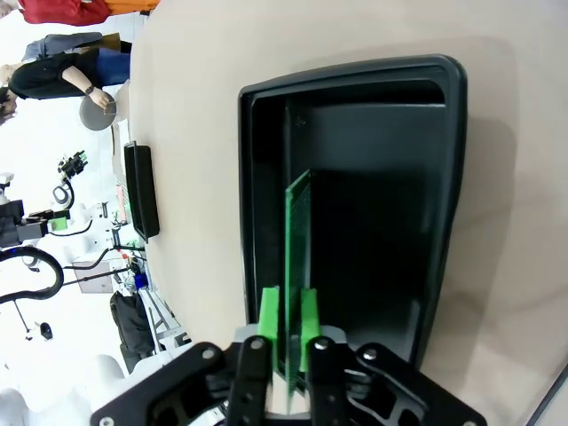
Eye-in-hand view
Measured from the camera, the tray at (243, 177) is 194 mm away.
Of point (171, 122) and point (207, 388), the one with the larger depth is point (171, 122).
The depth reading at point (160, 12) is 400 mm.
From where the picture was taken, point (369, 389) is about 99 mm away.
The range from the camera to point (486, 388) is 115 mm.
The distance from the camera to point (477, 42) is 94 mm.
